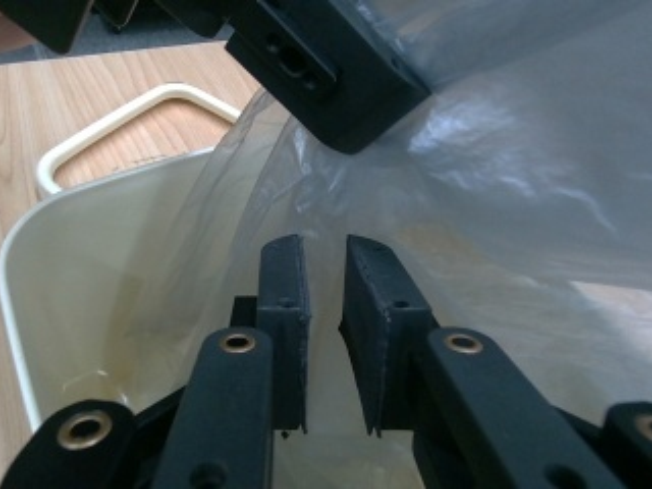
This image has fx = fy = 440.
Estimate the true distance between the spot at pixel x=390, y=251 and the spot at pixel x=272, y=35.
That's roughly 5.2 cm.
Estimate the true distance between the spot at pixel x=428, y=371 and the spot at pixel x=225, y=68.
That's roughly 41.6 cm.
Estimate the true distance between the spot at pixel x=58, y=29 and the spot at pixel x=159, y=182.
That's roughly 6.0 cm.
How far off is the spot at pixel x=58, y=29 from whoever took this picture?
The spot at pixel x=58, y=29 sits about 8.9 cm away.
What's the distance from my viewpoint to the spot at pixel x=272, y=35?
That's 8.5 cm.
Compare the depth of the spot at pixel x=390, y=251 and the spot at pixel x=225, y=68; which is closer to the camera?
Looks like the spot at pixel x=390, y=251.
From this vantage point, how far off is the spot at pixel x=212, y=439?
Somewhere near 5.0 cm.
